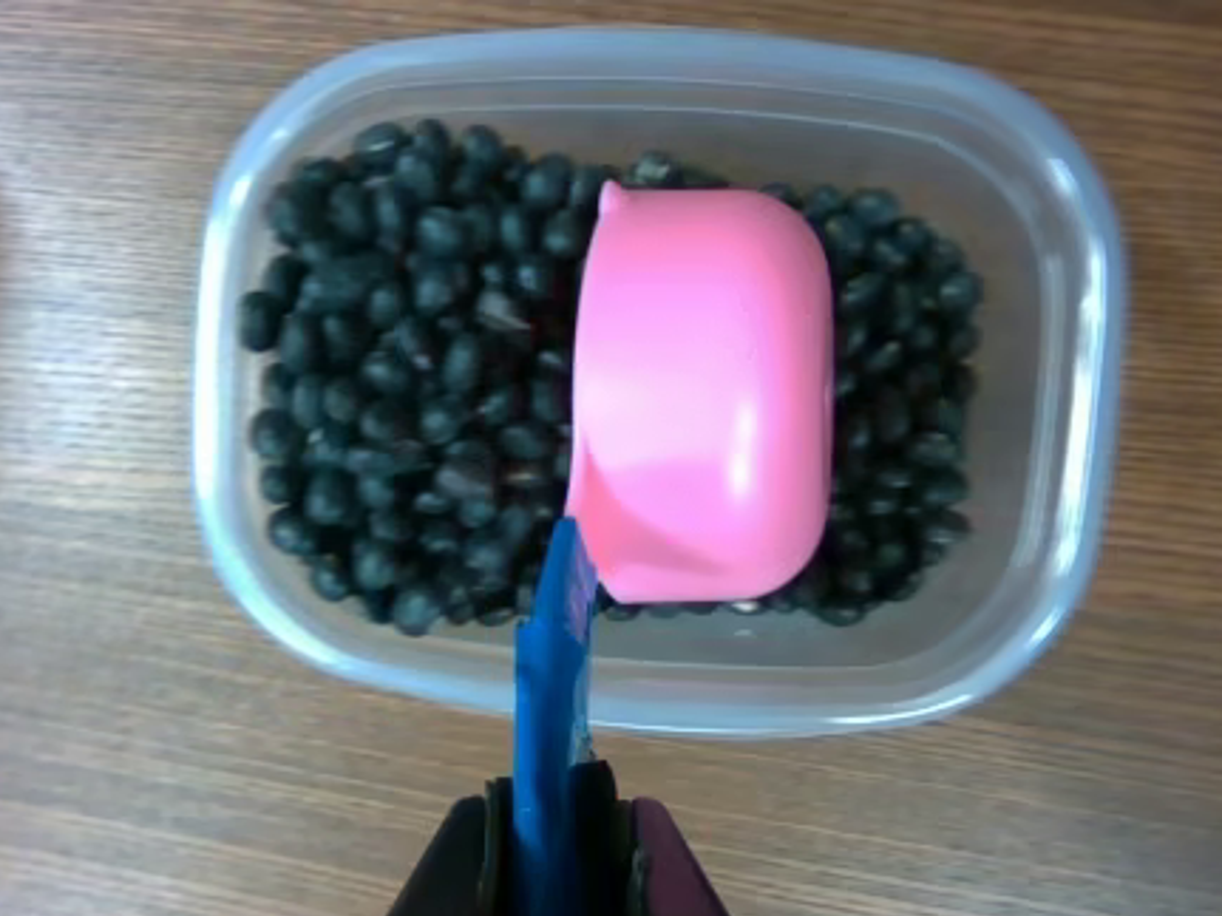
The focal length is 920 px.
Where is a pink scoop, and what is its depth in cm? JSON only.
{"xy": [704, 316], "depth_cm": 13.9}
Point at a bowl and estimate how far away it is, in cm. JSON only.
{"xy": [766, 109], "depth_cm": 16.0}
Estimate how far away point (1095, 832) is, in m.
0.229
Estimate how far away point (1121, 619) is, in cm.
22.5
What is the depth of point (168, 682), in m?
0.245
